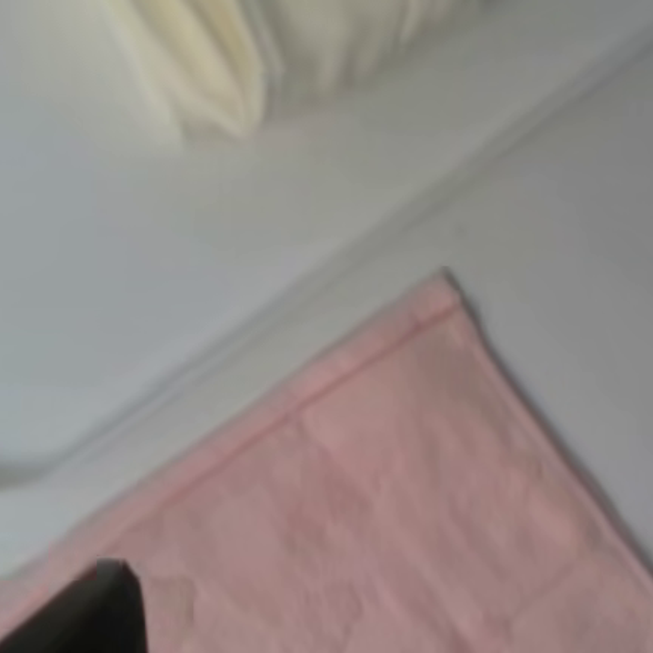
Prompt: Give me the in-plane correction for aiming the gripper at the white towel at (224, 64). Use cm.
Response: left 6 centimetres, up 5 centimetres

Prompt: Is the separation between the pink towel at (381, 550) and the tool tip below 10 centimetres? (yes/no)
Response: no

Prompt: Tell me how much farther the gripper must advance to line up with the white towel at (224, 64). Use cm.
Response: 23 centimetres

